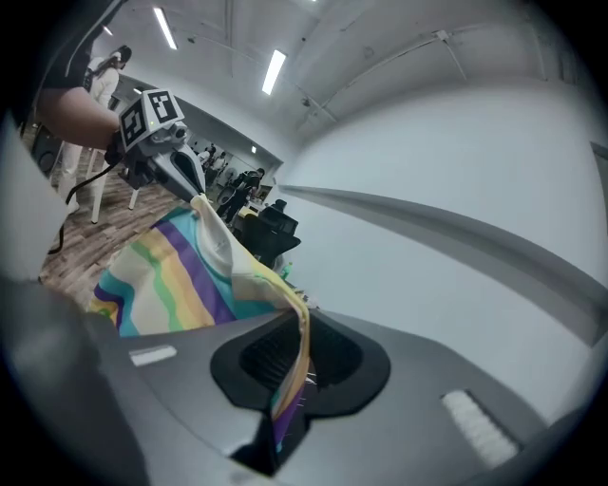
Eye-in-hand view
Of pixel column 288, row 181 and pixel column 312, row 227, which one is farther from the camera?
Pixel column 288, row 181
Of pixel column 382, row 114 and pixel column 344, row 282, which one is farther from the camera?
Pixel column 382, row 114
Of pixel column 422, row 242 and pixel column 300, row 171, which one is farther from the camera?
Pixel column 300, row 171
